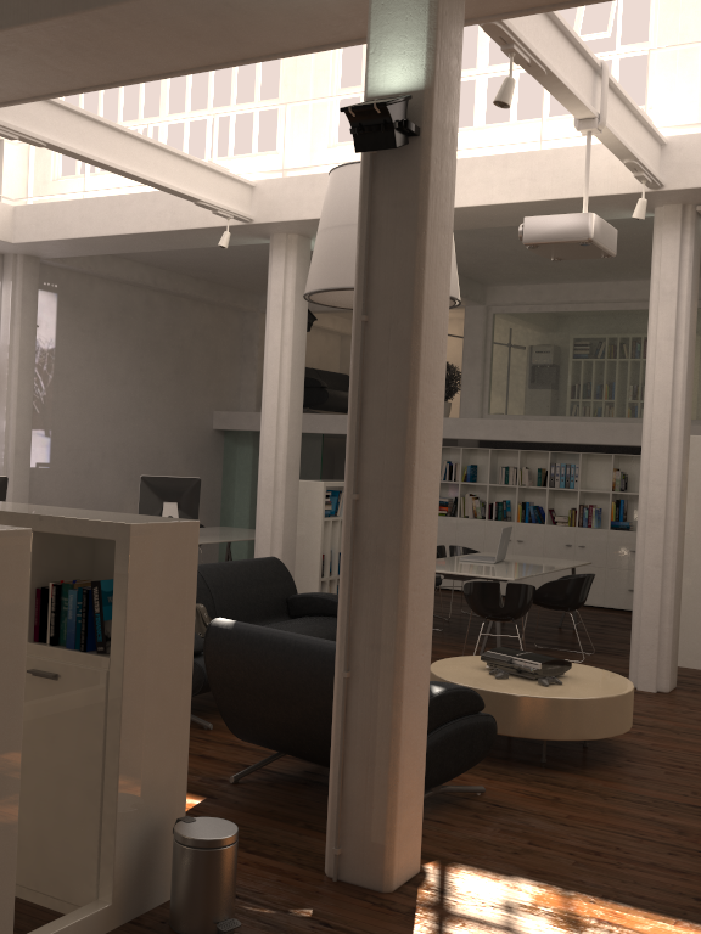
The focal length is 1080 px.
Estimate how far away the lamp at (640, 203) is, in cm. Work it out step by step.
Edges: (643, 182), (634, 218)
Actual size ≈ 34.7 cm
Size in pixels = √((643 − 634)² + (218 − 182)²) = 37 px
Depth = focal length × actual size / size in pixels = 1080 × 34.7 / 37 = 1012.9 cm
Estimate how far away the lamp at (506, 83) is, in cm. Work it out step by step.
Edges: (513, 53), (493, 104)
Actual size ≈ 35.5 cm
Size in pixels = √((513 − 493)² + (104 − 53)²) = 55 px
Depth = focal length × actual size / size in pixels = 1080 × 35.5 / 55 = 697.1 cm
